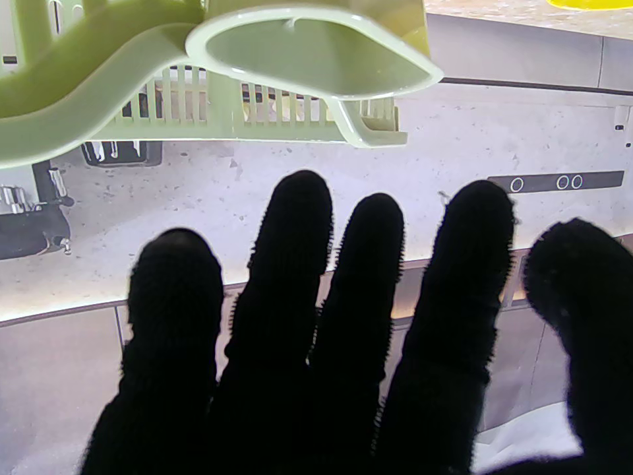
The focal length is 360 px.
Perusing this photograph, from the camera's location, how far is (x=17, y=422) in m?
0.53

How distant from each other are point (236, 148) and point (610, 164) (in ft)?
2.75

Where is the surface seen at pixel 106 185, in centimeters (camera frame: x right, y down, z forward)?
(-27.5, -6.9, 47.5)

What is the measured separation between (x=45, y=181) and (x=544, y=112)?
0.85 metres

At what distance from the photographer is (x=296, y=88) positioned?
0.655ft

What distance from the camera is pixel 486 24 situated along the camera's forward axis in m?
0.61

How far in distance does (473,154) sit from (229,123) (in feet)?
1.49

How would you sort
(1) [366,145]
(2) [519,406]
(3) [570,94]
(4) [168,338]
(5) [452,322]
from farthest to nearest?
(2) [519,406], (3) [570,94], (1) [366,145], (5) [452,322], (4) [168,338]

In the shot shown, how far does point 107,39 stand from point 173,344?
0.11m

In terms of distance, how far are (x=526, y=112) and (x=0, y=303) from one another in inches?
35.67

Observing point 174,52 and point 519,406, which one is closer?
point 174,52

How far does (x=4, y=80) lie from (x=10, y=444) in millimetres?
661

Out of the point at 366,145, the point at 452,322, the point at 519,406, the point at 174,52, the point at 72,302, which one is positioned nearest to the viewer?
the point at 452,322

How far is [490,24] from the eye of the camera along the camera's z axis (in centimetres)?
61.1

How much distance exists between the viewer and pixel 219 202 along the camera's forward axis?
1.765 feet

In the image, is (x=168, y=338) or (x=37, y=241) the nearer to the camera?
(x=168, y=338)

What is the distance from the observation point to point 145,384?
0.07m

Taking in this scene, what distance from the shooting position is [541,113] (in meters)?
0.70

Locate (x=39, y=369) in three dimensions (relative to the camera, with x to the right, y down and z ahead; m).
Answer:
(-0.395, 0.189, 0.514)

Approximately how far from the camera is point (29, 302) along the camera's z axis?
48.1 centimetres

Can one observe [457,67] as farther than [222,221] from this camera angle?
Yes

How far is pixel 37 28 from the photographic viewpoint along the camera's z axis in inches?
4.35

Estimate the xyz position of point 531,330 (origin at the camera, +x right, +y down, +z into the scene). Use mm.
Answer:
(517, 223, 860)
